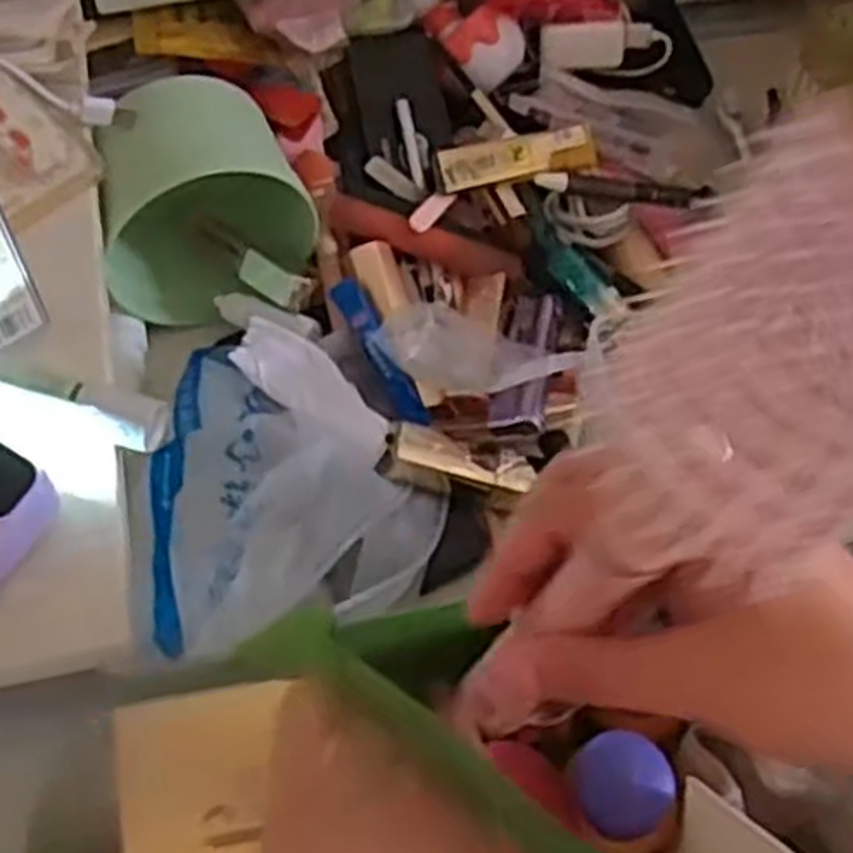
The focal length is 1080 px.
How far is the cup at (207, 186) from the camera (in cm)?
53.7
